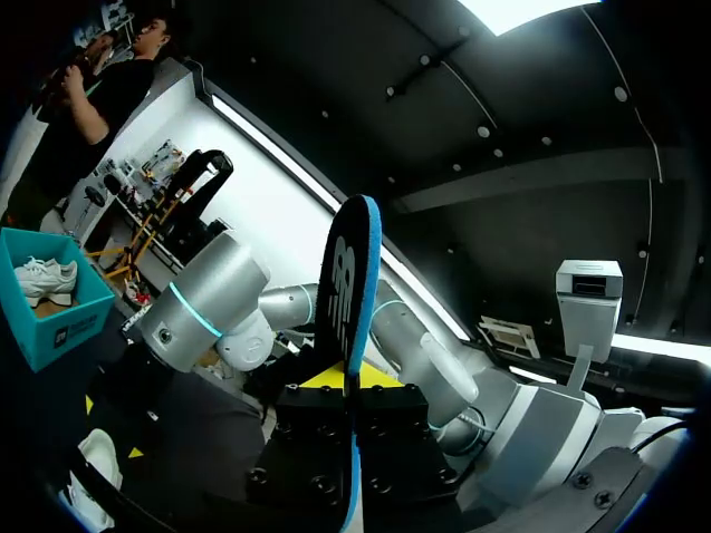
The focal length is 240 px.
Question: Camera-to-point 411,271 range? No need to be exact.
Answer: 349 cm from the camera.

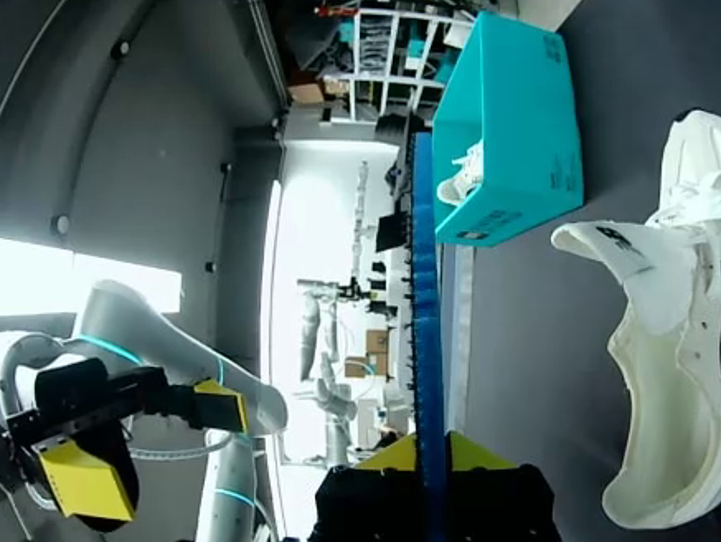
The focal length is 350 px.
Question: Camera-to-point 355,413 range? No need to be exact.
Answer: 180 cm from the camera.

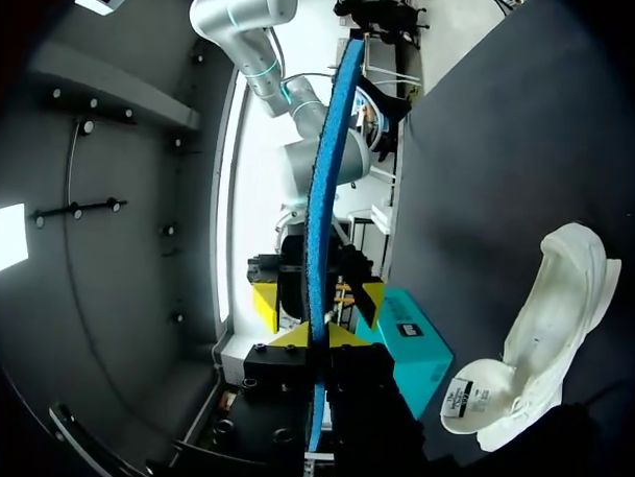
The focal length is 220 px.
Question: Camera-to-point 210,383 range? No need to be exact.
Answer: 271 cm from the camera.

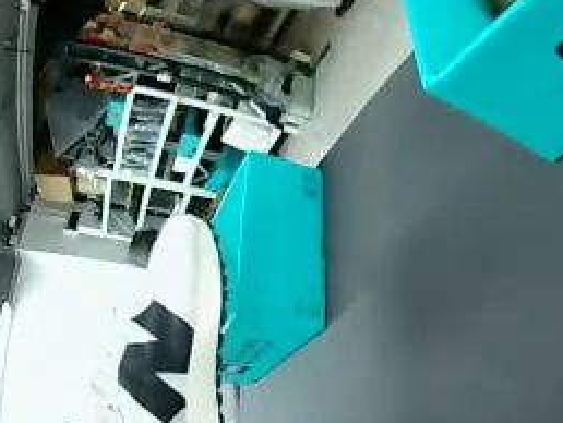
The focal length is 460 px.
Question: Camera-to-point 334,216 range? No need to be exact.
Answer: 73 cm from the camera.

